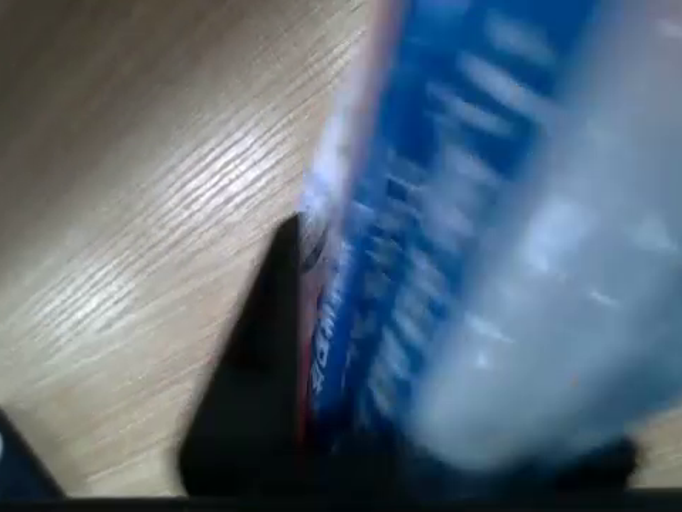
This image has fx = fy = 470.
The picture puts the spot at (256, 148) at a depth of 19 cm.
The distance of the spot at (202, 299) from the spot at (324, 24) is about 13 cm.
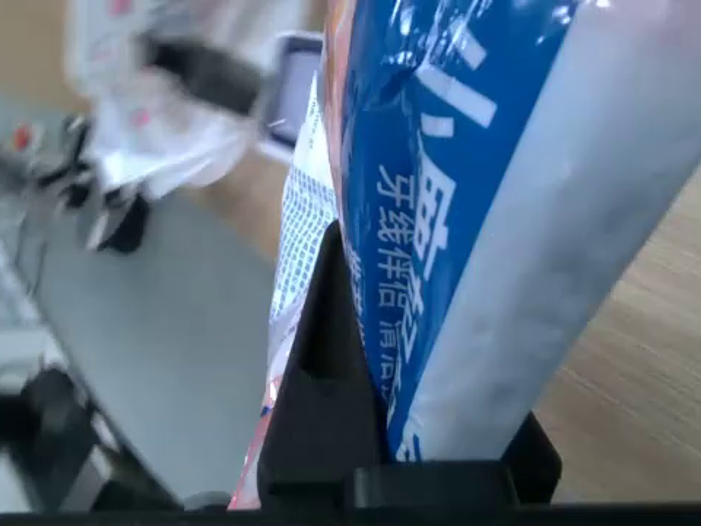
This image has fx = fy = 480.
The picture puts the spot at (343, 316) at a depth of 9 cm.
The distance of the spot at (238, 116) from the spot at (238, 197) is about 8 cm.
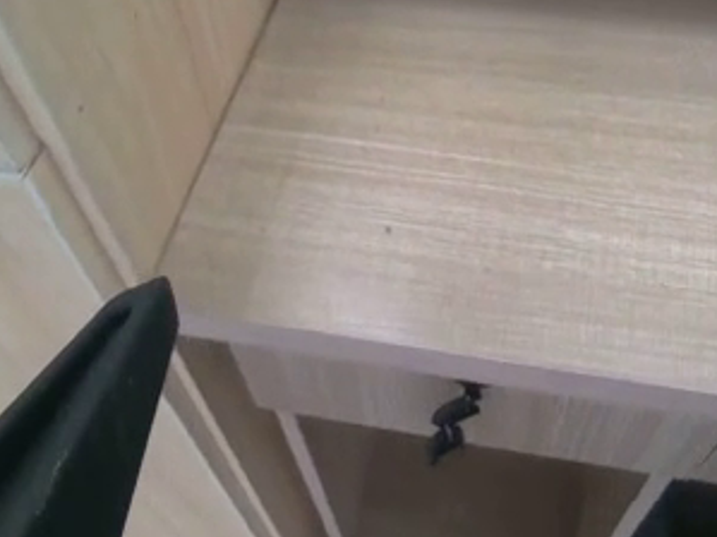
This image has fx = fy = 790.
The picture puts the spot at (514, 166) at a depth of 43 cm.
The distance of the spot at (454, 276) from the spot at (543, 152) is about 10 cm.
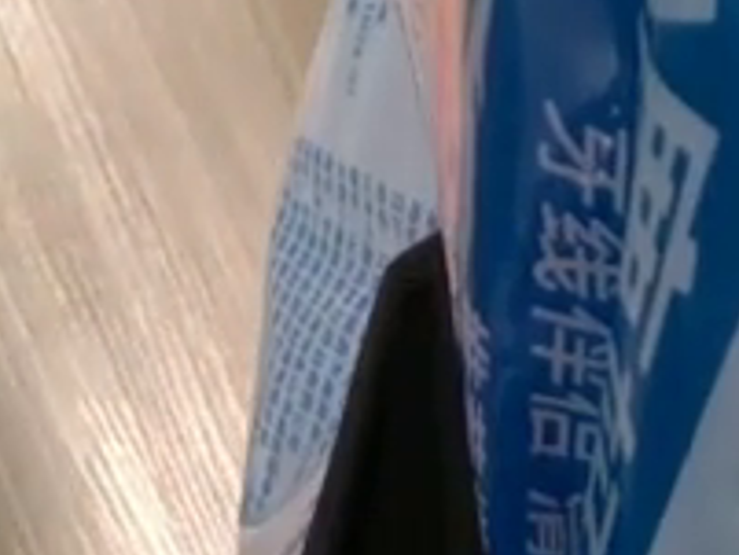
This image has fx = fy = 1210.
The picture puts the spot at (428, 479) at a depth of 9 cm.
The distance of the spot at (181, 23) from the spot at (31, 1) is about 5 cm.
